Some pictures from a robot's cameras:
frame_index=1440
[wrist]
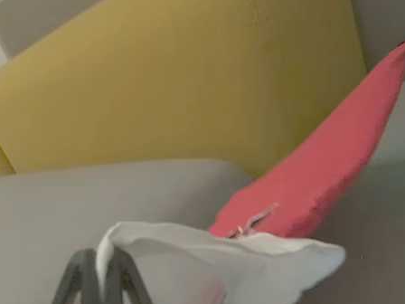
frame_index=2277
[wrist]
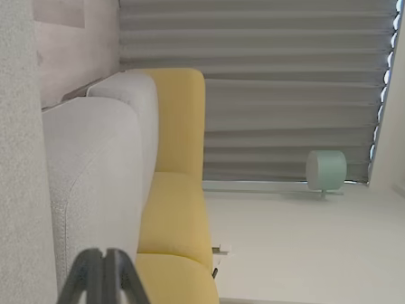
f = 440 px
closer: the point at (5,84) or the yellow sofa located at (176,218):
the point at (5,84)
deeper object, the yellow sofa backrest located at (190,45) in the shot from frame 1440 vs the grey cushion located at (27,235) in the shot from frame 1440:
the yellow sofa backrest
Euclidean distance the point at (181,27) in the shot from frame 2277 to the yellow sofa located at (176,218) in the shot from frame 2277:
195.9 cm
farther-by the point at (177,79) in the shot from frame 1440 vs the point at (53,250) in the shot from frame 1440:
24.7 cm
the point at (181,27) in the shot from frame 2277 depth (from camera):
360.1 cm
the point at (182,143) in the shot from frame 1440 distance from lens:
94.1 cm
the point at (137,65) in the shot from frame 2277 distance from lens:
362.4 cm
